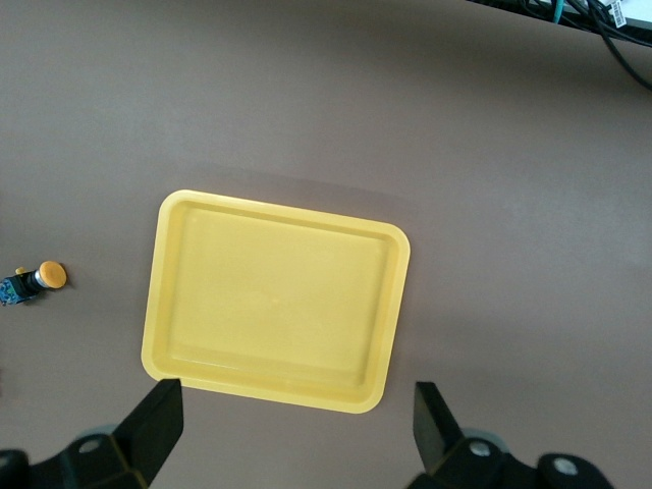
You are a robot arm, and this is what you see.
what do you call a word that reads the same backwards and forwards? a palindrome
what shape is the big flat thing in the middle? it's a rectangle with rounded corners.
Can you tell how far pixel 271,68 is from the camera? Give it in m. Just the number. 0.52
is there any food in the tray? no, the tray is empty.
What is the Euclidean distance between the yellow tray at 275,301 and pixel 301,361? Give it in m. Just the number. 0.09
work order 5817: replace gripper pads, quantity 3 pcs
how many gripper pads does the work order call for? it calls for 3 pcs.
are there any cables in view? yes, there are some dark cables in the top right corner.
